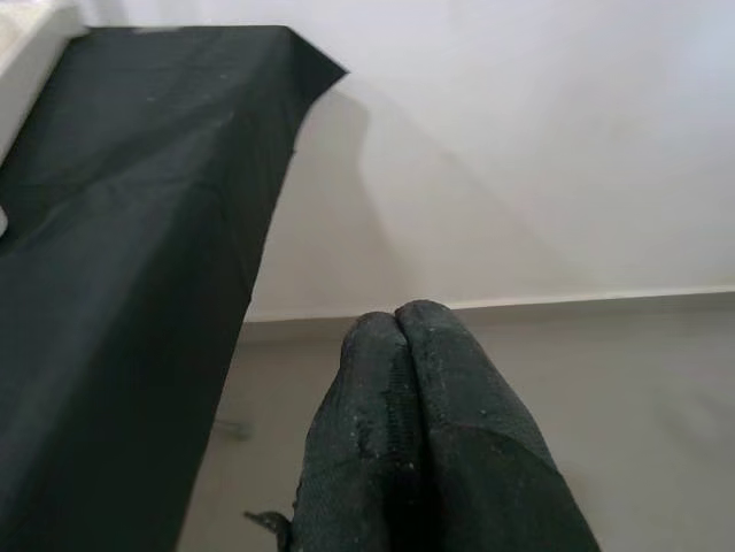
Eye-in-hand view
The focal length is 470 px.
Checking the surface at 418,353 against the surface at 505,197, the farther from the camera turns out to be the surface at 505,197.
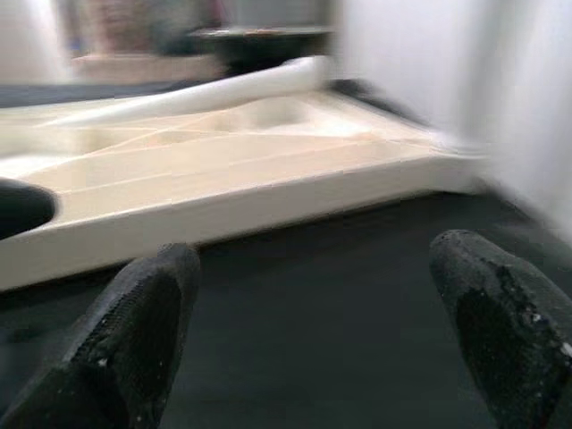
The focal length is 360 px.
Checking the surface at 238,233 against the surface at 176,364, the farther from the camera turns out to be the surface at 238,233.
